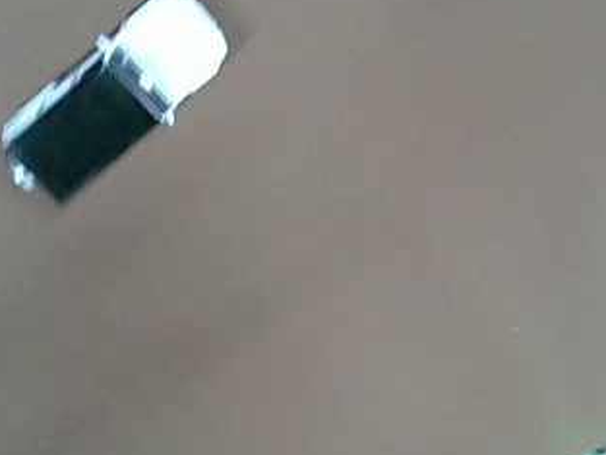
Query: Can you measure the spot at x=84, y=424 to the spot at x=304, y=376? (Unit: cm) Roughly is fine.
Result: ~15 cm.
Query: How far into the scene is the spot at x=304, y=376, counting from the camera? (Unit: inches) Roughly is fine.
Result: ~20 in.
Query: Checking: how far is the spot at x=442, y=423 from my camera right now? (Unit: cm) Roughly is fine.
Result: ~56 cm.
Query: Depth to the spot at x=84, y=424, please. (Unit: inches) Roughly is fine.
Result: ~20 in.
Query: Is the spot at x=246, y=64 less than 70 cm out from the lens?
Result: Yes.
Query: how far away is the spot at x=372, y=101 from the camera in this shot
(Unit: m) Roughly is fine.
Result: ~0.45 m.
